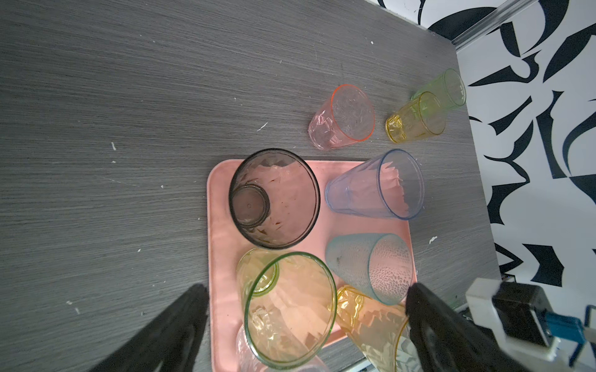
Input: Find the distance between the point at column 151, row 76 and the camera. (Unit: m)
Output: 0.28 m.
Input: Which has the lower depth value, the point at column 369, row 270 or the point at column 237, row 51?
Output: The point at column 369, row 270.
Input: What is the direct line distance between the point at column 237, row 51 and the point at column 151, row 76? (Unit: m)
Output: 0.13 m.
